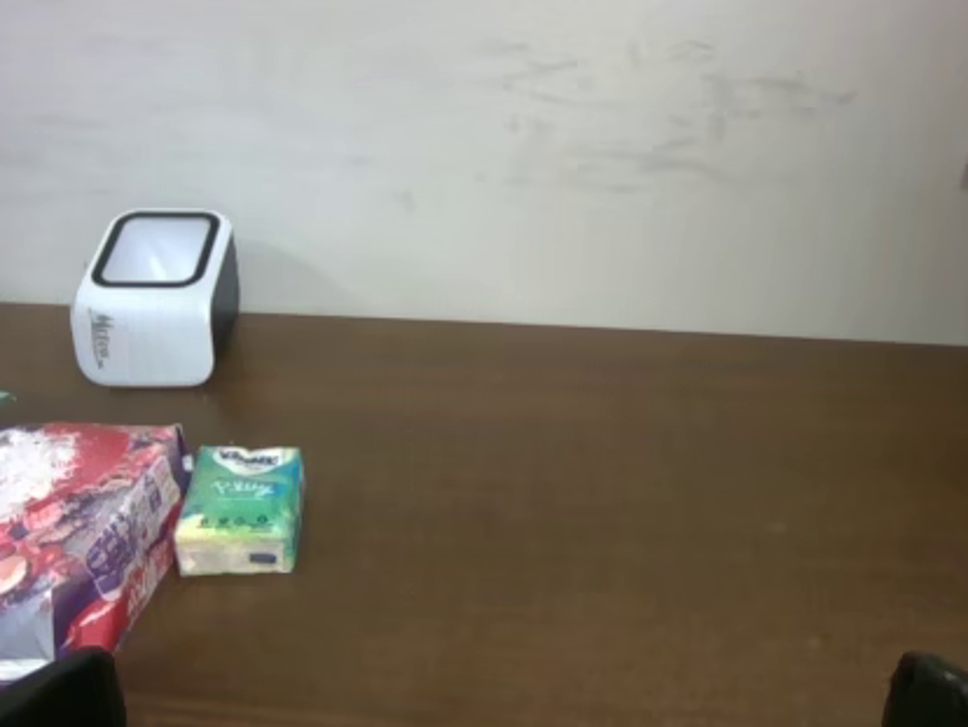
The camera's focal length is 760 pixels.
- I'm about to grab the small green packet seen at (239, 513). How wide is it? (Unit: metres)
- My estimate is 0.052 m.
